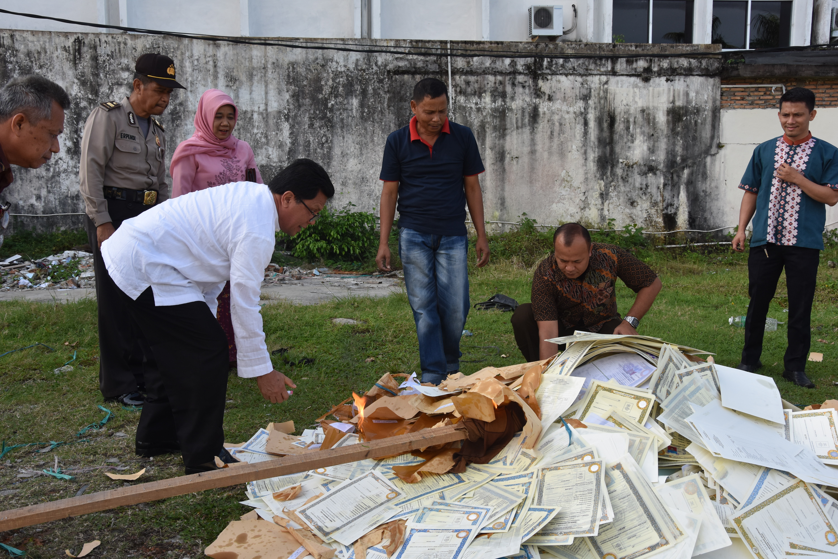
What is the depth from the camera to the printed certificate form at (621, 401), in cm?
251.2
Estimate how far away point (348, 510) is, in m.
2.217
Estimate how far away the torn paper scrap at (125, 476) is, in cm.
267.2
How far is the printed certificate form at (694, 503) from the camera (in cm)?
202.1
